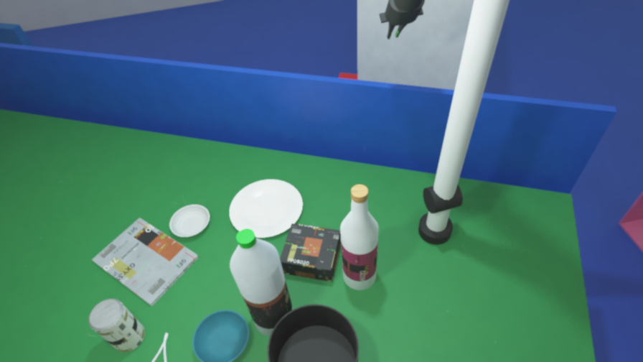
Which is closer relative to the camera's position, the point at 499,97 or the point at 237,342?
the point at 237,342

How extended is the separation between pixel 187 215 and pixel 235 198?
132mm

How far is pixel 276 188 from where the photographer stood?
1157 mm

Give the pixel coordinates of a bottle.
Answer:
(359,242)

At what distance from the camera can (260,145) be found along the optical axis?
1331 millimetres

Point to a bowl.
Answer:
[220,337]

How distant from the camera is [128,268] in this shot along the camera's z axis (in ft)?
3.34

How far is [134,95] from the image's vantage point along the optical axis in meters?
1.32

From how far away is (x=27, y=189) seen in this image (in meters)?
1.24

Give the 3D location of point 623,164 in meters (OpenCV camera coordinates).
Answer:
(1.442, -0.080, 2.002)

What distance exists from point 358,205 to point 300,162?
19.67 inches

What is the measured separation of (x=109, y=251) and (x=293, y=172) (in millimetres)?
520

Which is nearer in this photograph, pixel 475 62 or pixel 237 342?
pixel 475 62

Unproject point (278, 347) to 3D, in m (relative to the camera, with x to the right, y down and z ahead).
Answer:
(-0.087, 0.336, 0.845)

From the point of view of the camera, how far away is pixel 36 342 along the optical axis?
3.015ft

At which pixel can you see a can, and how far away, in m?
[116,325], 0.813 m

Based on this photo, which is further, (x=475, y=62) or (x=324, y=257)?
(x=324, y=257)

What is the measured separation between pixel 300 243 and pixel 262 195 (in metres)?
0.23

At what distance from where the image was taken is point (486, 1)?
1.906ft

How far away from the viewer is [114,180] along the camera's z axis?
123.4cm
